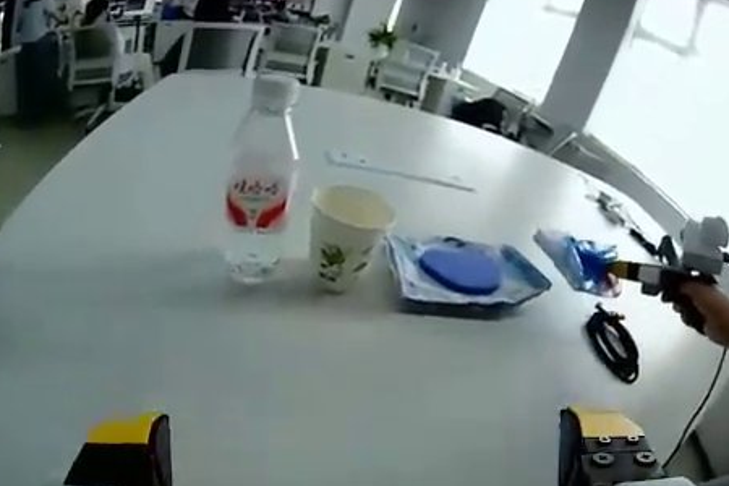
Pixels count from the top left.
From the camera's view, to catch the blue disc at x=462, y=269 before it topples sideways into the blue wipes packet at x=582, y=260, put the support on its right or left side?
right
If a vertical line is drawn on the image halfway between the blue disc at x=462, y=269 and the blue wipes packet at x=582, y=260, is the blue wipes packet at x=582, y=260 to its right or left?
right
